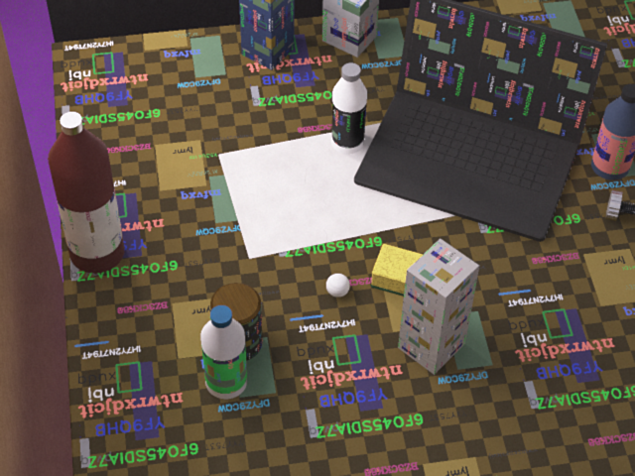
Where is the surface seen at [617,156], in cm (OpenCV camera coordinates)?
(49.2, -13.4, 219.6)

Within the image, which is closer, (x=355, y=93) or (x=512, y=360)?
(x=512, y=360)

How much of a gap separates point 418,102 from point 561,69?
0.26m

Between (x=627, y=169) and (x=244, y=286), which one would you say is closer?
(x=244, y=286)

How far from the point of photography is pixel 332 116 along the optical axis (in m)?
2.23

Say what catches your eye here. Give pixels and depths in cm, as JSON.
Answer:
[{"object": "bottle", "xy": [85, 197], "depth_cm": 196.6}, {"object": "box", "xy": [437, 305], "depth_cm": 187.8}]

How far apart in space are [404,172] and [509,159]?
0.18m

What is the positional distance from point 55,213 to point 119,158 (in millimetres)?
1045

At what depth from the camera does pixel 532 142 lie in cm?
227.5

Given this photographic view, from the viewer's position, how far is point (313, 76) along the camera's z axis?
238.0 centimetres

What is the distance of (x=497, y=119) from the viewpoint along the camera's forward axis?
2.30 m

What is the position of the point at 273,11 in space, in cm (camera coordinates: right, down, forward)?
(-7.5, -38.6, 228.2)

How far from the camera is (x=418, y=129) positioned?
7.515 feet

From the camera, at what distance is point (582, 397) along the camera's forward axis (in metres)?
1.99

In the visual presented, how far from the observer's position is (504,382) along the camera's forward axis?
2004 mm

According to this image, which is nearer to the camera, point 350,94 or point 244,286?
point 244,286

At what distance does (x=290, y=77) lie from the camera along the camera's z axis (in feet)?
7.80

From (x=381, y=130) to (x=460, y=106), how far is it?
0.484 feet
